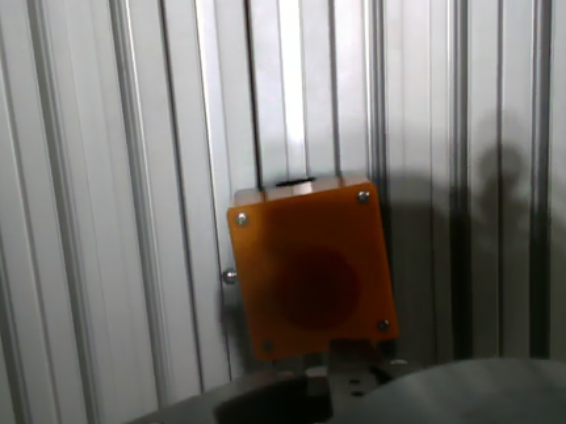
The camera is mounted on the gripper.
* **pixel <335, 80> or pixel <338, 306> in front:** Pixel <338, 306>
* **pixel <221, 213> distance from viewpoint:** 34.1 cm
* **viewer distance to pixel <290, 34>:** 32.4 cm
